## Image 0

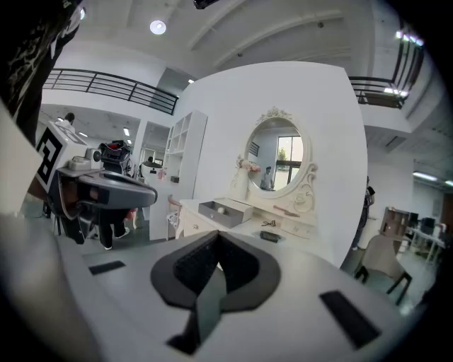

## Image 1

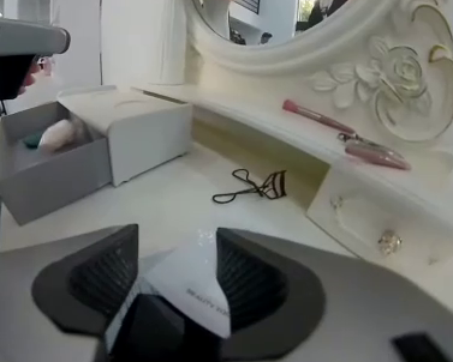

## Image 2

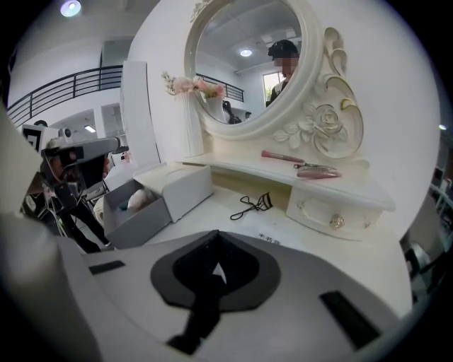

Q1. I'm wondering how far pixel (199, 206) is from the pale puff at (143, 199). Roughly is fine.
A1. 16 centimeters

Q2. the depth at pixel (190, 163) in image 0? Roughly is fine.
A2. 145 centimeters

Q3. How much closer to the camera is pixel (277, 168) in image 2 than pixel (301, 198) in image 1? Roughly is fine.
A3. 6 centimeters

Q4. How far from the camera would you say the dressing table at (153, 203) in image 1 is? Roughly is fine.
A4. 19 centimeters

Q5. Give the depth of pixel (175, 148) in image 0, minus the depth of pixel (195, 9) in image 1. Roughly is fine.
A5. 149 centimeters

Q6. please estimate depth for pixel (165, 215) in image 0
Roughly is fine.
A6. 128 centimeters

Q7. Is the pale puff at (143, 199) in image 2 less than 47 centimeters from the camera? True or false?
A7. True

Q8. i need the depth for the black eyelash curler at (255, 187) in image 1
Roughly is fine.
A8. 24 centimeters

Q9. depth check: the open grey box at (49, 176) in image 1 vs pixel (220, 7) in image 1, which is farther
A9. Pixel (220, 7) in image 1

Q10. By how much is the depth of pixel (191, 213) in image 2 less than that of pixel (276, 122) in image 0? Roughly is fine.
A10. 50 centimeters

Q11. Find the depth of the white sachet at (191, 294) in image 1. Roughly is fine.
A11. 12 centimeters

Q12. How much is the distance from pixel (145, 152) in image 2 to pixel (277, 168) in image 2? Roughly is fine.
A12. 121 centimeters

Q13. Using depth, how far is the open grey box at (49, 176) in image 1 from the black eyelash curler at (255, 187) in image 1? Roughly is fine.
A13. 23 centimeters

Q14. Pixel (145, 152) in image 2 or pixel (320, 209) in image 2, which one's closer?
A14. Pixel (320, 209) in image 2

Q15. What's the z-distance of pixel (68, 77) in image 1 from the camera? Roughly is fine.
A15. 67 centimeters

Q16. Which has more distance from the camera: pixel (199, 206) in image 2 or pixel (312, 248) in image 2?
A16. Pixel (199, 206) in image 2

